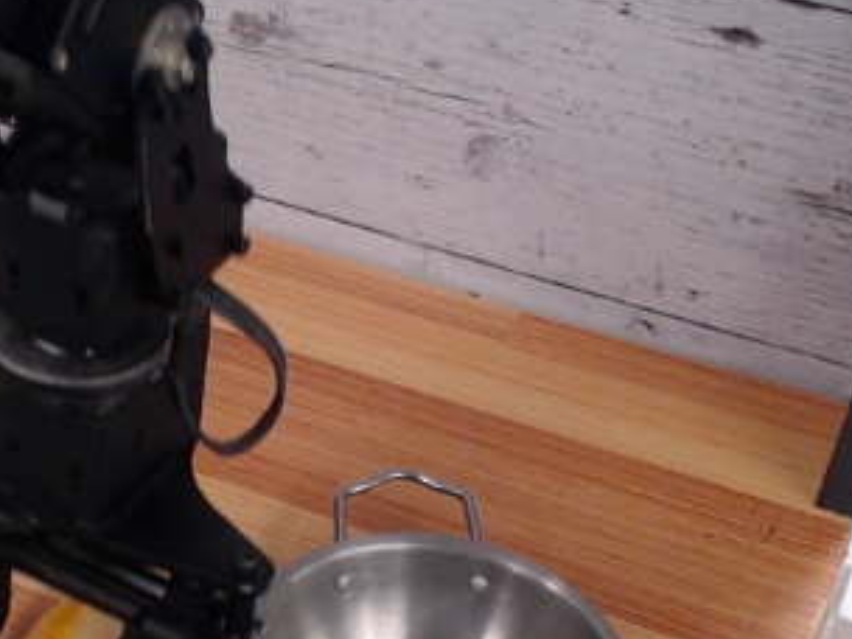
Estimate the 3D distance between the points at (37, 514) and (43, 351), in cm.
4.5
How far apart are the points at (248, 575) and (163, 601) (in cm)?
2.3
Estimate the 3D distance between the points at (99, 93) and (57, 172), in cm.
4.6
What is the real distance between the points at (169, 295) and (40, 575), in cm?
9.0
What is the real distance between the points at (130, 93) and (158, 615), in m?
0.12
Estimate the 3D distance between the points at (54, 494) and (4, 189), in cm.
7.2
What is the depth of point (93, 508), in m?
0.37
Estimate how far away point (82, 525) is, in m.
0.37
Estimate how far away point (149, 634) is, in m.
0.37
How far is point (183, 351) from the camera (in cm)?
37.4
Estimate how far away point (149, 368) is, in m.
0.35
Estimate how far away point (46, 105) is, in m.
0.29
